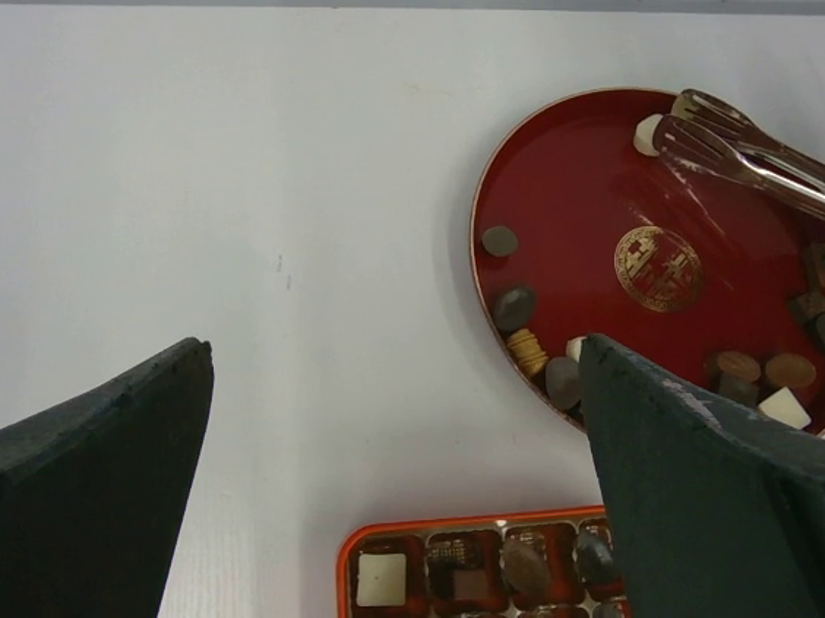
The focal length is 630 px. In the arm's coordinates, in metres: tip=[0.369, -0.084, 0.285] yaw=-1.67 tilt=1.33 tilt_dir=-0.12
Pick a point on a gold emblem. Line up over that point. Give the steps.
Gold emblem: pixel (657, 259)
Going straight down, the gripper lands at: (355, 484)
Offset right in the image: about 0.224 m
Offset up in the image: about 0.163 m
Image right, in the arm's axes = (cos(yaw), sin(yaw)) = (cos(-1.67), sin(-1.67)) = (-0.099, -0.995)
Image up, in the arm's axes = (-sin(yaw), cos(yaw)) = (0.995, -0.099)
Move = offset right * image right + offset up * image up = 0.224 * (-0.099, -0.995) + 0.163 * (0.995, -0.099) = (0.140, -0.239) m
Goal = tip + move = (0.369, -0.084) + (0.140, -0.239) = (0.509, -0.323) m
Distance to move = sqrt(0.140^2 + (-0.239)^2) = 0.277 m
Lined up before the move (within 0.02 m)? 0.277 >= 0.02, so no
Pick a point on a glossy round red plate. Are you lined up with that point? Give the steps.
Glossy round red plate: pixel (575, 190)
Going straight down, the gripper lands at: (355, 484)
Offset right in the image: about 0.165 m
Offset up in the image: about 0.218 m
Image right, in the arm's axes = (cos(yaw), sin(yaw)) = (cos(-1.67), sin(-1.67)) = (-0.099, -0.995)
Image up, in the arm's axes = (-sin(yaw), cos(yaw)) = (0.995, -0.099)
Move = offset right * image right + offset up * image up = 0.165 * (-0.099, -0.995) + 0.218 * (0.995, -0.099) = (0.201, -0.186) m
Goal = tip + move = (0.369, -0.084) + (0.201, -0.186) = (0.570, -0.270) m
Distance to move = sqrt(0.201^2 + (-0.186)^2) = 0.274 m
Lined up (within 0.02 m)? 0.274 >= 0.02, so no
